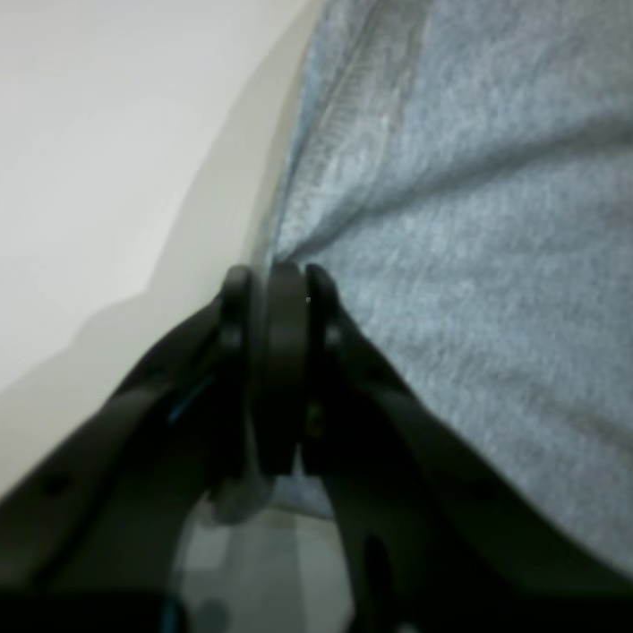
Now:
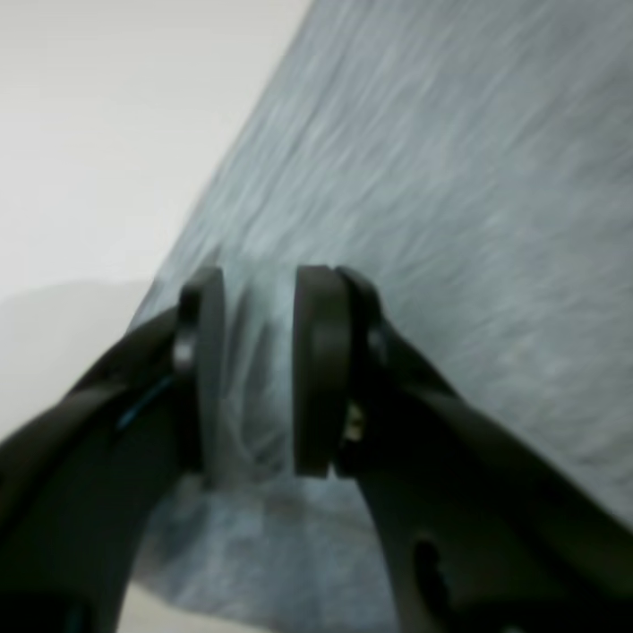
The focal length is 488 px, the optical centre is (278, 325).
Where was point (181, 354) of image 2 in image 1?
on the gripper
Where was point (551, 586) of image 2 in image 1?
on the gripper
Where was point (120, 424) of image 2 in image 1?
on the gripper
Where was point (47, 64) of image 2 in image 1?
out of view
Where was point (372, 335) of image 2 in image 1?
on the gripper
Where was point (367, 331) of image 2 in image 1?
on the gripper
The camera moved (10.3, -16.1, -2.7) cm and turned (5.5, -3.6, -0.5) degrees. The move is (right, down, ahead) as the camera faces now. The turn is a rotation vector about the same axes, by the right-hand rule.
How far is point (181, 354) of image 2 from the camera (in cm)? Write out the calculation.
Same point in image 1: it moves with the camera, so can't triangulate
Estimated depth ≈ 9.0 cm
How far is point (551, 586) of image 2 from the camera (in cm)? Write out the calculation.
Same point in image 1: it moves with the camera, so can't triangulate
Estimated depth ≈ 5.1 cm
